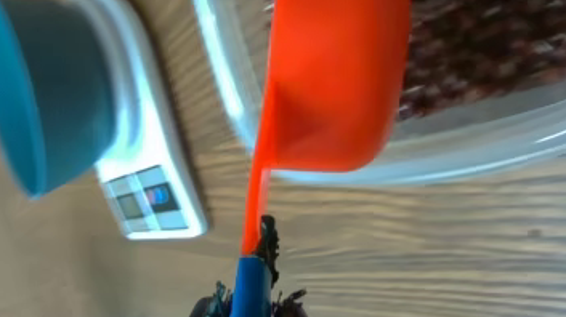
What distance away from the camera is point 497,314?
0.23 m

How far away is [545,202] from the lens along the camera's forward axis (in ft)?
0.66

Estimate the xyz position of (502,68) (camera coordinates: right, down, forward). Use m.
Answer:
(0.071, -0.029, 0.169)

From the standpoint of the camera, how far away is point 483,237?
0.23 meters

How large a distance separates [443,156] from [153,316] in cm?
48.2

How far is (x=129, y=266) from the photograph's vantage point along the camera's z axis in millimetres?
579

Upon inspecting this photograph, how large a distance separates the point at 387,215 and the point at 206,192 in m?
0.18

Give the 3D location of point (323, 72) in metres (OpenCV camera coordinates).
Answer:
(0.009, -0.019, 0.112)

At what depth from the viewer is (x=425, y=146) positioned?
15.2cm

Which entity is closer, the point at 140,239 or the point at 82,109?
the point at 82,109

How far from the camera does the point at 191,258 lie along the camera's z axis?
45.2 centimetres

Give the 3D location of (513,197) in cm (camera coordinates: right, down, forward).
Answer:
(9.2, 1.5, 21.0)

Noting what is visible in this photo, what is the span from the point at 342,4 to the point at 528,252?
149mm

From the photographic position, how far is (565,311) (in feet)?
0.68

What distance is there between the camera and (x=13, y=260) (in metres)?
1.10

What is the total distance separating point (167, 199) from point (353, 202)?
7.40 inches

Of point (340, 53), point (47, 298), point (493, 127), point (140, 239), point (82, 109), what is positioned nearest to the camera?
point (340, 53)

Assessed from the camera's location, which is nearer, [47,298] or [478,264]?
[478,264]

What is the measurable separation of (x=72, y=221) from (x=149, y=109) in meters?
0.40

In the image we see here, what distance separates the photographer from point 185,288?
1.564 ft

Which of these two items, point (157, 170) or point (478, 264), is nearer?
point (478, 264)

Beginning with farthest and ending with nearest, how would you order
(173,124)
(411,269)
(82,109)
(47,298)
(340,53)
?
(47,298) → (173,124) → (82,109) → (411,269) → (340,53)

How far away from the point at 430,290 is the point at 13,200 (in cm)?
98.0
